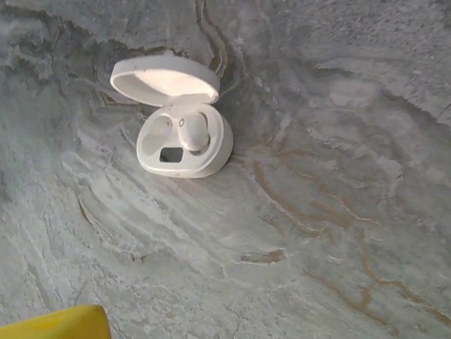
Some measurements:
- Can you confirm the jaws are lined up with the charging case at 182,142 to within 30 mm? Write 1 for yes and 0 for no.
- 0
